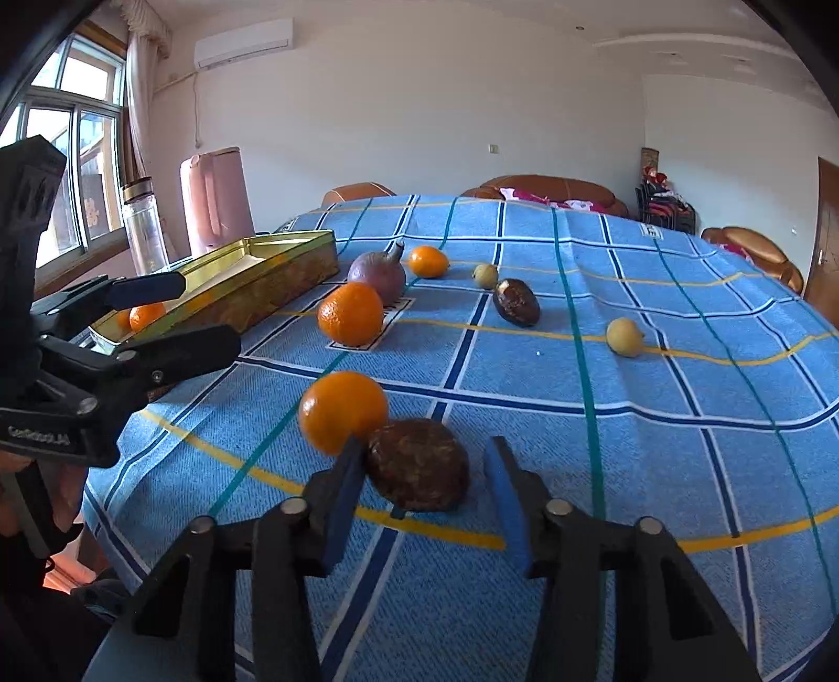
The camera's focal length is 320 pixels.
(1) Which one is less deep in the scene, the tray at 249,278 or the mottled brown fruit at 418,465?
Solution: Between the tray at 249,278 and the mottled brown fruit at 418,465, the one that comes first in depth is the mottled brown fruit.
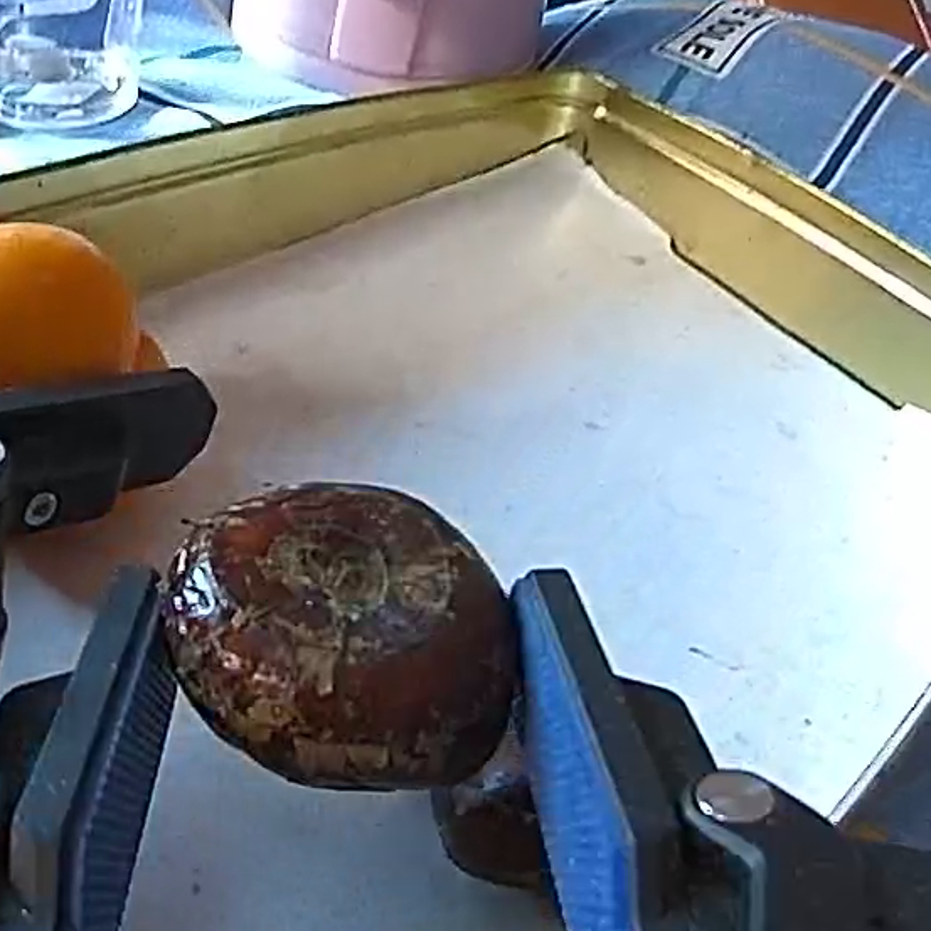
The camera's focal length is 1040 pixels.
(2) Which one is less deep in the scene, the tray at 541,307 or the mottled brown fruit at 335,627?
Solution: Between the tray at 541,307 and the mottled brown fruit at 335,627, the one that comes first in depth is the mottled brown fruit.
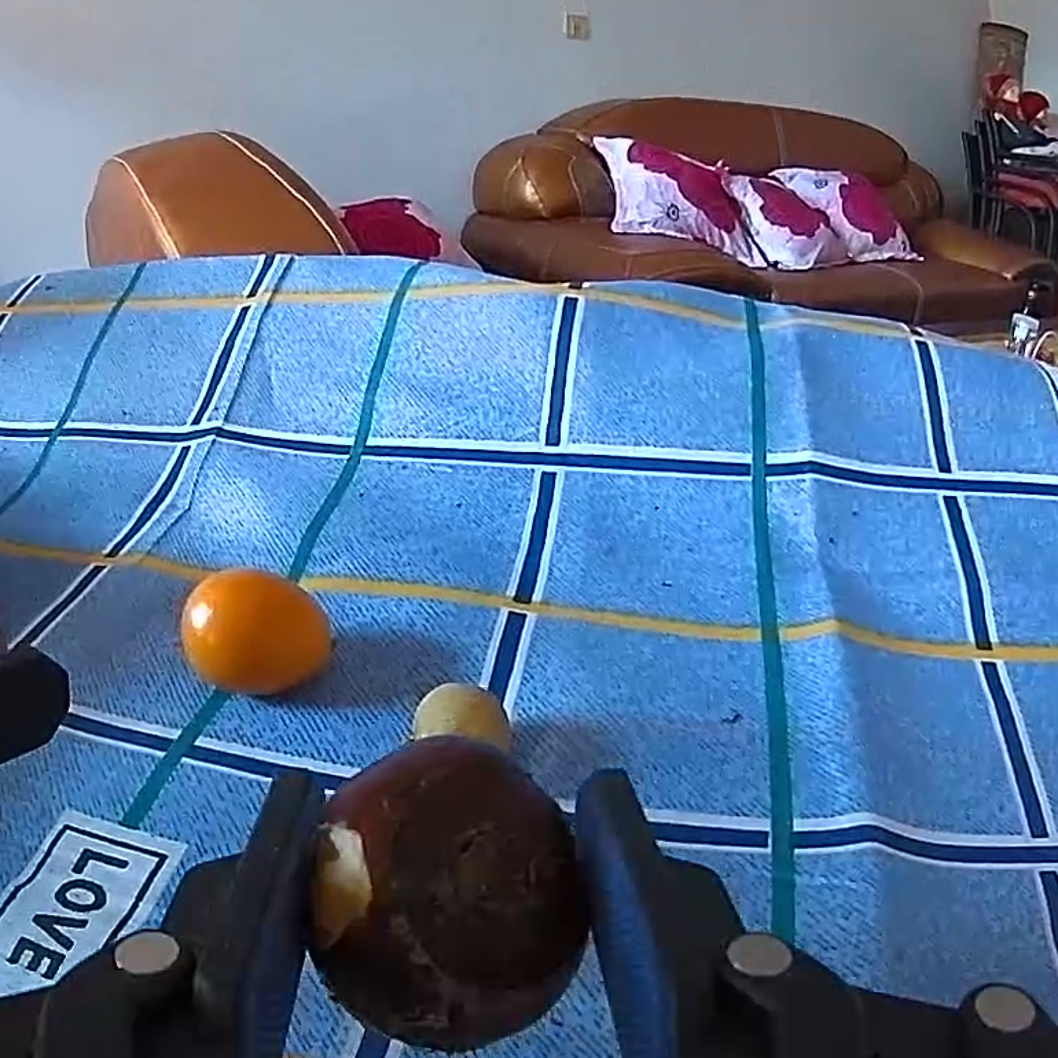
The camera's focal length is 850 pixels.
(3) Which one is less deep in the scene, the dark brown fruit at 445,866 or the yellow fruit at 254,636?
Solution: Between the dark brown fruit at 445,866 and the yellow fruit at 254,636, the one that comes first in depth is the dark brown fruit.
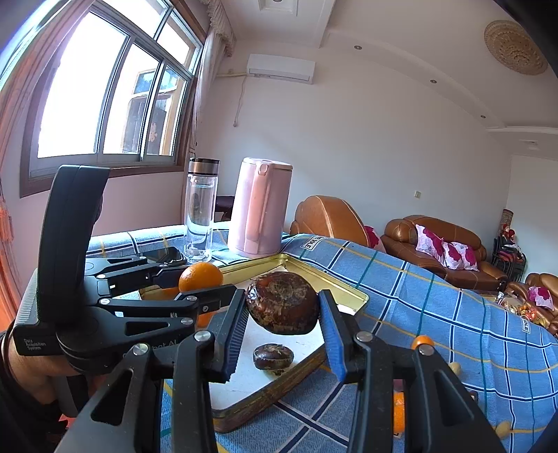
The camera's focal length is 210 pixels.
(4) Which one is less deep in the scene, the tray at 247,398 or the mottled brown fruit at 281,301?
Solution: Between the tray at 247,398 and the mottled brown fruit at 281,301, the one that comes first in depth is the mottled brown fruit.
